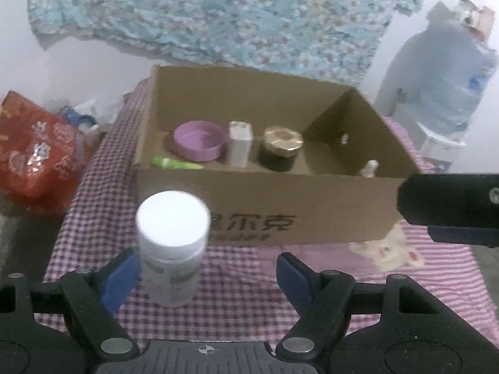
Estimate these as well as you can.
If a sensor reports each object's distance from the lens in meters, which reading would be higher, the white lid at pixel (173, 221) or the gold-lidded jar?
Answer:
the gold-lidded jar
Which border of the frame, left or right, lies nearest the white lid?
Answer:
left
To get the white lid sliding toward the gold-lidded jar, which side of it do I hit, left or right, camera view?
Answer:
left
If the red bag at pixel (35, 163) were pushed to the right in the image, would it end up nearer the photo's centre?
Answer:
yes
